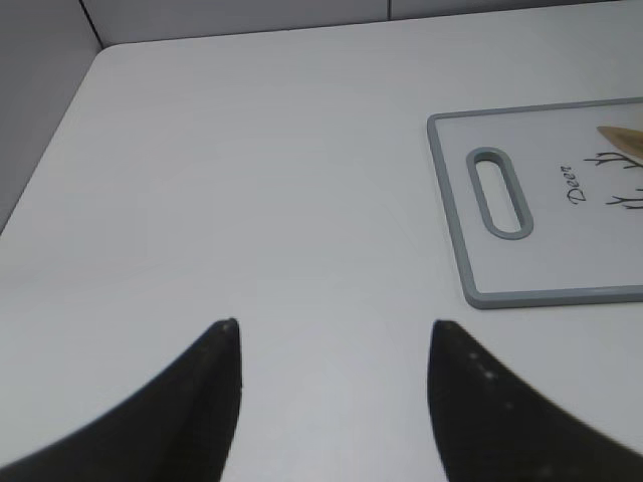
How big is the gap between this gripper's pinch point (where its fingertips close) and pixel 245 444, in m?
0.244

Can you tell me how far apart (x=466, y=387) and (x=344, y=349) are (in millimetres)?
282

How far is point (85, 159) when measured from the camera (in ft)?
1.742

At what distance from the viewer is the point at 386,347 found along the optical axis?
36.3 centimetres

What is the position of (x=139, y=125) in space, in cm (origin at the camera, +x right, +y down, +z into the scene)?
(-21.0, -11.4, 56.1)

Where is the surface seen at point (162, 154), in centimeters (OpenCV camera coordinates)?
(-17.2, -7.6, 52.5)

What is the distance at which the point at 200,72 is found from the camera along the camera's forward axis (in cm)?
61.6

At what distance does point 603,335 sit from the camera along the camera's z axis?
13.97 inches

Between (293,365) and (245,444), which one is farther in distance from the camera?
(293,365)

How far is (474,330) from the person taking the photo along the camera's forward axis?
0.365 m

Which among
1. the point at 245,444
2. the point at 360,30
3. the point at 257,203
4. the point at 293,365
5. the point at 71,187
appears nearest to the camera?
the point at 245,444

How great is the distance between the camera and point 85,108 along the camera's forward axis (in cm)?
59.0

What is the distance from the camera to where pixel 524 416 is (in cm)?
7.7

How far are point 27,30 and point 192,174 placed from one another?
23.9 centimetres

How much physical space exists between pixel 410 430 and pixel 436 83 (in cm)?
38.2

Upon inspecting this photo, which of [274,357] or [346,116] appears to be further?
[346,116]

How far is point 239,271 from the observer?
41.8 cm

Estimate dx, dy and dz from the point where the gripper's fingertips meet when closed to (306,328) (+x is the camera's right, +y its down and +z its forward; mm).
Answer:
(-16, 47, 259)

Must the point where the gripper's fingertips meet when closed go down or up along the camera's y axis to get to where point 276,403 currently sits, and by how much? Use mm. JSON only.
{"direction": "down", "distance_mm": 91}

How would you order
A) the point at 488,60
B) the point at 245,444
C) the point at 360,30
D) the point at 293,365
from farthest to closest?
the point at 360,30, the point at 488,60, the point at 293,365, the point at 245,444

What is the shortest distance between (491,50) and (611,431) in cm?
43.5

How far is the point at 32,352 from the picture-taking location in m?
0.388

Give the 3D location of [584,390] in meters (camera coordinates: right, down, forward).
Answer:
(0.173, 0.110, 0.331)

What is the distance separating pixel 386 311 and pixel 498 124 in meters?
0.242

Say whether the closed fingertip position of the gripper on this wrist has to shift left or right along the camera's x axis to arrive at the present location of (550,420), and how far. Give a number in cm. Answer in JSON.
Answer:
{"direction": "right", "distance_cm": 3.2}

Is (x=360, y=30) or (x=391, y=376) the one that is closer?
(x=391, y=376)

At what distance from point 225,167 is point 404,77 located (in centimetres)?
23.3
